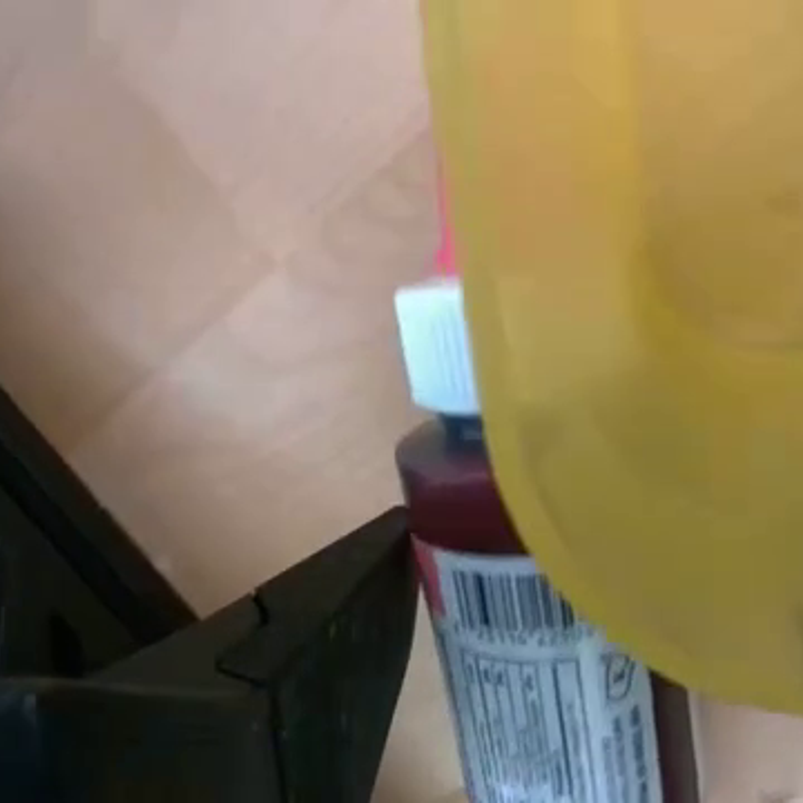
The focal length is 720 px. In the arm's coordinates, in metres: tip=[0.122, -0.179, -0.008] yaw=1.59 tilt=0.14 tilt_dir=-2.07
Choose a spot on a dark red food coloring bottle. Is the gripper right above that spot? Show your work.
Dark red food coloring bottle: pixel (511, 603)
Going straight down, the gripper lands at: (573, 535)
Error right in the picture ≈ -0.006 m
Error up in the picture ≈ 0.004 m
Picture right, in the arm's axes = (cos(yaw), sin(yaw)) = (cos(1.59), sin(1.59)) = (-0.019, 1.000)
Picture up, in the arm's axes = (-sin(yaw), cos(yaw)) = (-1.000, -0.019)
Move = error right × picture right + error up × picture up = -0.006 × (-0.019, 1.000) + 0.004 × (-1.000, -0.019) = (-0.004, -0.006) m
New position = tip + move = (0.122, -0.179) + (-0.004, -0.006) = (0.118, -0.185) m
Distance to move = √((-0.004)² + (-0.006)²) = 0.007 m
Lined up (within 0.02 m)? 0.007 < 0.02, so yes
